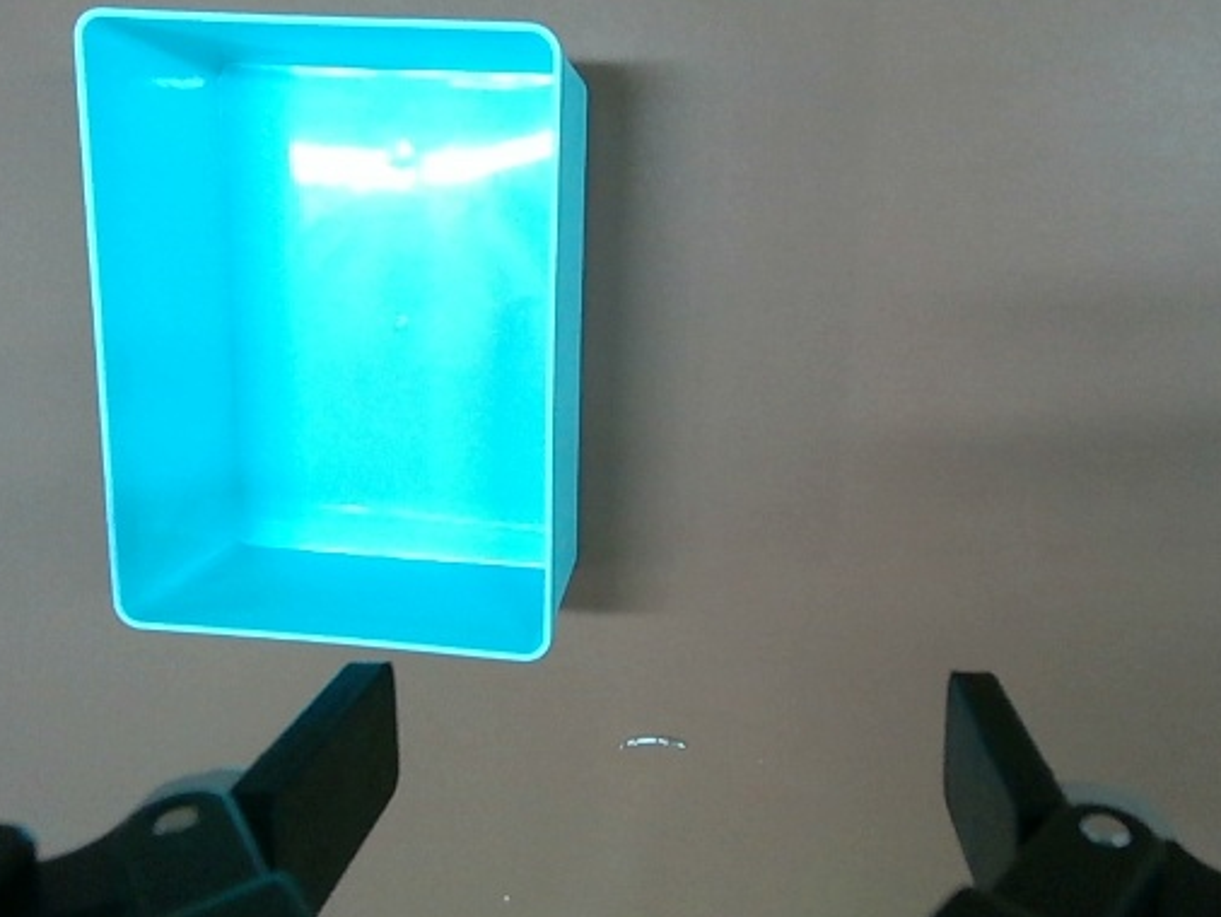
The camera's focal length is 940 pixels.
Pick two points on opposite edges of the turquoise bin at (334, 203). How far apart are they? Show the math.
Real size ≈ 24.6 cm
Opposite edges: (95, 327), (577, 339)
Apparent size = √((577 − 95)² + (339 − 327)²) = 482 px
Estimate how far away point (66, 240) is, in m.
0.572
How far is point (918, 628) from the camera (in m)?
0.578
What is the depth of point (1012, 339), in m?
0.549
